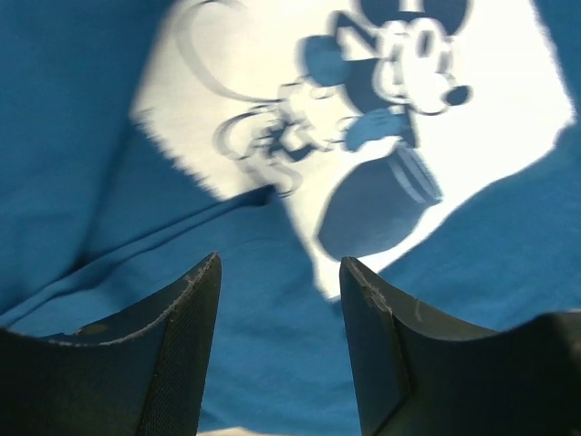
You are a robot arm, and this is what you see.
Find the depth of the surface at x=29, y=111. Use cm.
15.1 cm.
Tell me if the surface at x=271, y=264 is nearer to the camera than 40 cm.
Yes.
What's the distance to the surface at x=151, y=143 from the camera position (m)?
0.170 m.
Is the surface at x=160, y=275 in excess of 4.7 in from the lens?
Yes.
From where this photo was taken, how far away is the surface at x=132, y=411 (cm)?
6.5 cm.
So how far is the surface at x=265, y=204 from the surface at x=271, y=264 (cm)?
3.7 cm.
